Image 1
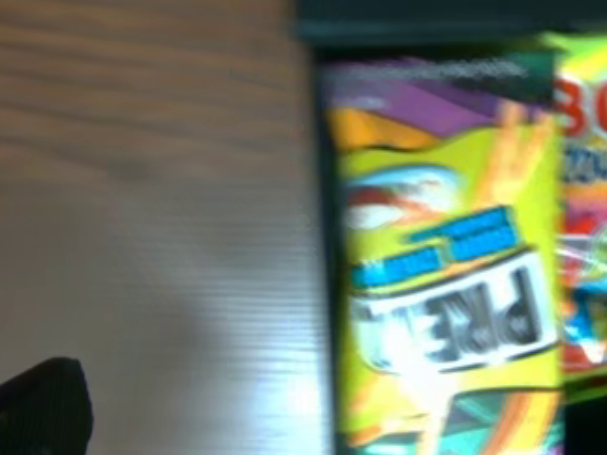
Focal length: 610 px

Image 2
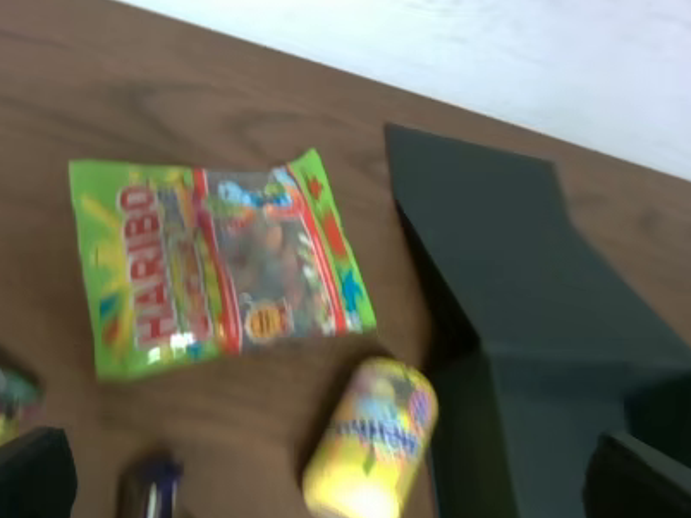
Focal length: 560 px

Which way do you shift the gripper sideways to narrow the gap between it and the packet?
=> Left.
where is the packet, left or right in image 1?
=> Right.
